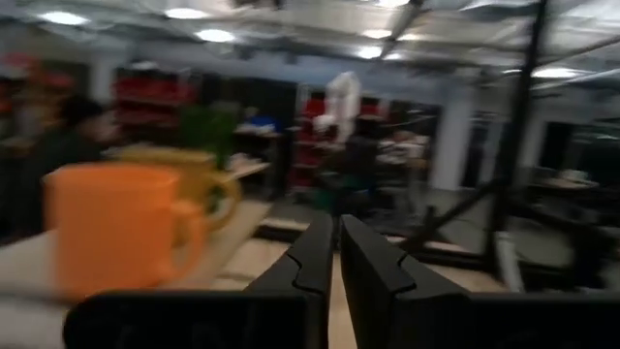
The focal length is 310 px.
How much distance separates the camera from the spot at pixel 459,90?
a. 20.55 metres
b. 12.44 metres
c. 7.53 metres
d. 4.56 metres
d. 4.56 metres
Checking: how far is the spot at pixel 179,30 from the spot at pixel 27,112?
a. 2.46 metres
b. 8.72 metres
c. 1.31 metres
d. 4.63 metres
a. 2.46 metres
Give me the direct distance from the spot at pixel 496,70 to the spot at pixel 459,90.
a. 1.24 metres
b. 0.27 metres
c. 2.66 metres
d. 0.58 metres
d. 0.58 metres
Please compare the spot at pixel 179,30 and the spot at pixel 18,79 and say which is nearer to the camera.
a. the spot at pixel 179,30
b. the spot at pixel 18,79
b. the spot at pixel 18,79
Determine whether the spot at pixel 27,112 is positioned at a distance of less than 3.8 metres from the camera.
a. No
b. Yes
b. Yes
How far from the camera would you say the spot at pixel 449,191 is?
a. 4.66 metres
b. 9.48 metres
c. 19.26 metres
a. 4.66 metres
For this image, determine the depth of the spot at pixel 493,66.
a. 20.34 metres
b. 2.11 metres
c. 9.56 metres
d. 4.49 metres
d. 4.49 metres
